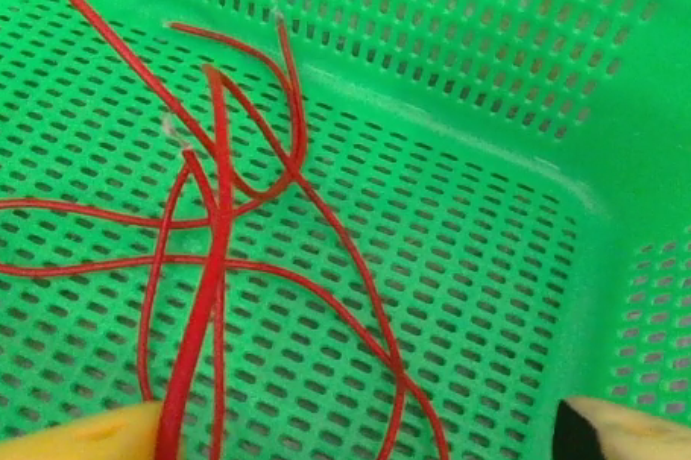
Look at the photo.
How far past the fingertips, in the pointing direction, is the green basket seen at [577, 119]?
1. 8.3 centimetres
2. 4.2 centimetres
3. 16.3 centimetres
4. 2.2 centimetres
3.
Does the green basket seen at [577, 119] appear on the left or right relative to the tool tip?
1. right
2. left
1.
